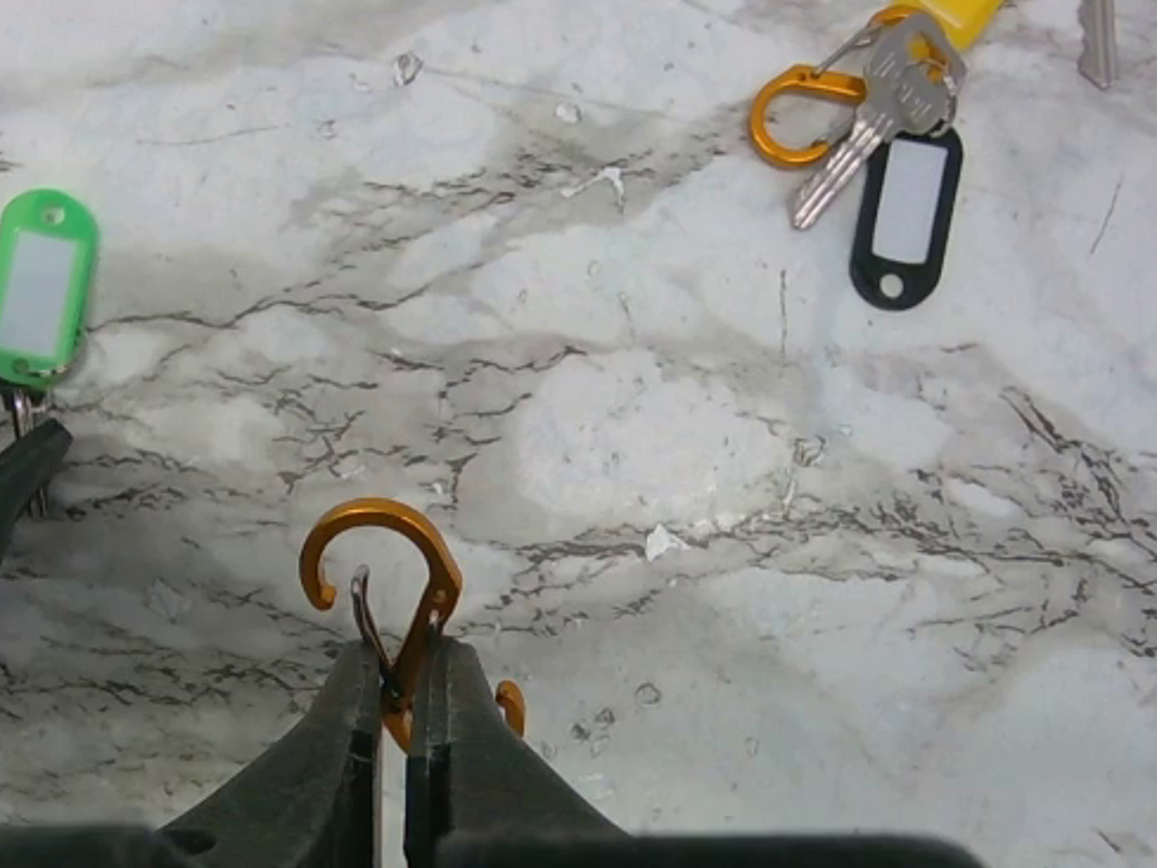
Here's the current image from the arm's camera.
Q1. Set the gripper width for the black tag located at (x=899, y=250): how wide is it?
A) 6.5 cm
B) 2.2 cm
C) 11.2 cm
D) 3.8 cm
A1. B)

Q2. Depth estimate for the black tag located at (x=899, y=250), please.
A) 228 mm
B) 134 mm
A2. A)

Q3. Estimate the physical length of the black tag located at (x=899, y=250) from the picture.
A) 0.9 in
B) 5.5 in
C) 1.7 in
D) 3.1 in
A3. C)

